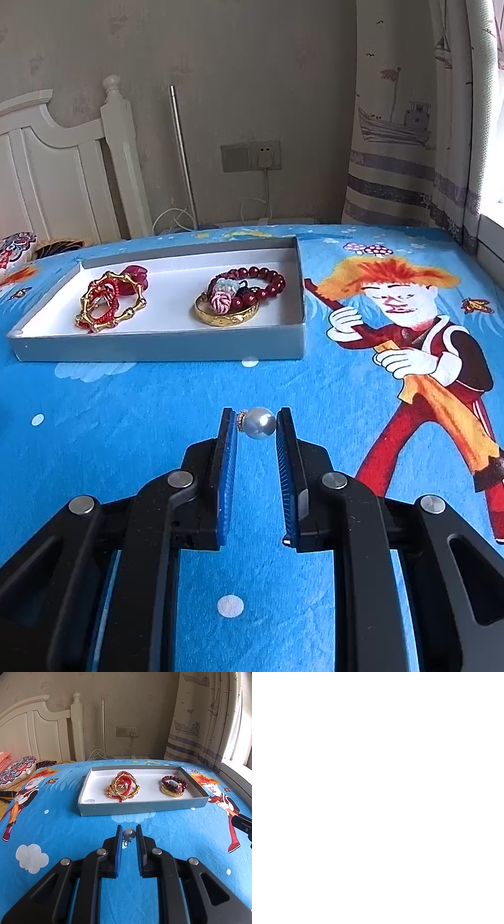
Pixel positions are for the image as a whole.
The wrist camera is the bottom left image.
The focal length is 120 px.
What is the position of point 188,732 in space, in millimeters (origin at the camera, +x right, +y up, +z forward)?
(364, 388, 563)

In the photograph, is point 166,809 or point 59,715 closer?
point 166,809

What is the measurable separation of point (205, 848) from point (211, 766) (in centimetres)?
48.3

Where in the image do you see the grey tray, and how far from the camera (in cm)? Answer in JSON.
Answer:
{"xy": [141, 805], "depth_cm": 22.5}

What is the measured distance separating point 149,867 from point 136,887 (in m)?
0.099

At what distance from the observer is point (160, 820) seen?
0.741 ft

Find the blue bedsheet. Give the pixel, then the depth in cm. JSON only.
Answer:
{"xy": [62, 827], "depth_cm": 20.5}

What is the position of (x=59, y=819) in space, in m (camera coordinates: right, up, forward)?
(-0.138, -0.045, 0.219)

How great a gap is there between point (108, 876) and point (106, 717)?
0.971 m

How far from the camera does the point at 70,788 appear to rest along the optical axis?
1.011 ft

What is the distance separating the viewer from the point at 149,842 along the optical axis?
8.9 cm

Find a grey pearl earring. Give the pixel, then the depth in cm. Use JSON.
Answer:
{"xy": [129, 834], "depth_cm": 11.7}

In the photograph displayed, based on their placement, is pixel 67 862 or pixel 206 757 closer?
pixel 67 862

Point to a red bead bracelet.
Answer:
(174,784)

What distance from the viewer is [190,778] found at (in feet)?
1.034

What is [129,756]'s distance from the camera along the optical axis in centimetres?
94.2

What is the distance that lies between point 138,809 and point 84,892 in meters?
0.195

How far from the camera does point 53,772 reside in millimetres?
374

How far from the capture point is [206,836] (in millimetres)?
188

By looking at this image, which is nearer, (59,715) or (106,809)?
(106,809)

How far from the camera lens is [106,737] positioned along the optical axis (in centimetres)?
85.5
